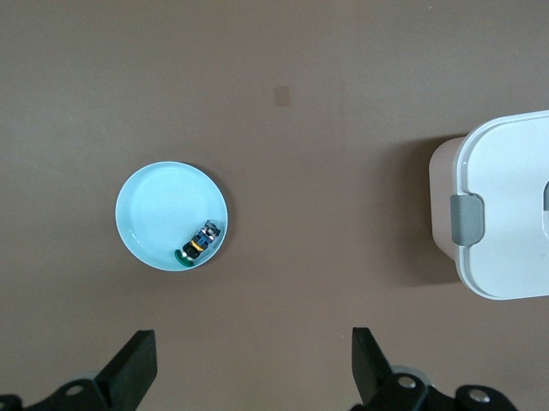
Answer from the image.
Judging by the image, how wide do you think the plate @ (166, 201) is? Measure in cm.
18.6 centimetres.
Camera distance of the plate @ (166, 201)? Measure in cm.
55.9 centimetres.
